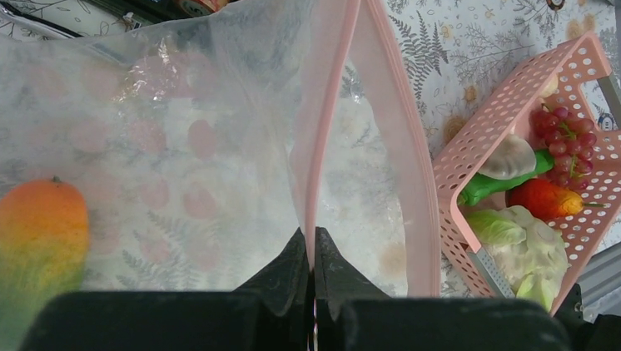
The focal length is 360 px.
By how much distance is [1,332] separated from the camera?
0.751 feet

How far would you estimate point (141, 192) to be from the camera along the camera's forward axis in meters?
0.30

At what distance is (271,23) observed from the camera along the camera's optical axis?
297 millimetres

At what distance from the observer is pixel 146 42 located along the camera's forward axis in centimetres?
29.0

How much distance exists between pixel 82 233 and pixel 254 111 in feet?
0.55

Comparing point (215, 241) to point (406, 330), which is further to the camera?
point (215, 241)

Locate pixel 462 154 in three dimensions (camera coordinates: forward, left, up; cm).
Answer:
(38.0, -16.3, 2.3)

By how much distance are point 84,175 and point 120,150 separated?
3.3cm

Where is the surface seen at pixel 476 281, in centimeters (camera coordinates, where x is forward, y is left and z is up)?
(40.7, -19.4, -12.4)

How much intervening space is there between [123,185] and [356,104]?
233 mm

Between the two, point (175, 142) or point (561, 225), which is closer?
point (175, 142)

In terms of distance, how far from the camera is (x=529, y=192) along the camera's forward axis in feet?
1.45

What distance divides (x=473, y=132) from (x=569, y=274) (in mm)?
205

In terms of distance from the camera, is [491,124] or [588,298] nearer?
[491,124]

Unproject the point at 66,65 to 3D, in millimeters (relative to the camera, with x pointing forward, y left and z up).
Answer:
(276, 186, 84)

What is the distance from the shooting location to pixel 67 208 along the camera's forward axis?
0.24 m

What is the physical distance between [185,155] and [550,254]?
0.39 m

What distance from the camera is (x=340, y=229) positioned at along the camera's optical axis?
1.221 ft

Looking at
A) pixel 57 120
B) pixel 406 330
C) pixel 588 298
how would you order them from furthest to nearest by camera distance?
pixel 588 298 → pixel 57 120 → pixel 406 330

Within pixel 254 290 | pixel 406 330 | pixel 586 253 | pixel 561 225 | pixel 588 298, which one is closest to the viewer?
pixel 406 330

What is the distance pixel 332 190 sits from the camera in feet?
1.21

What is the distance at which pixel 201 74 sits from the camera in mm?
316

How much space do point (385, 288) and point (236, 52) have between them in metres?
0.29
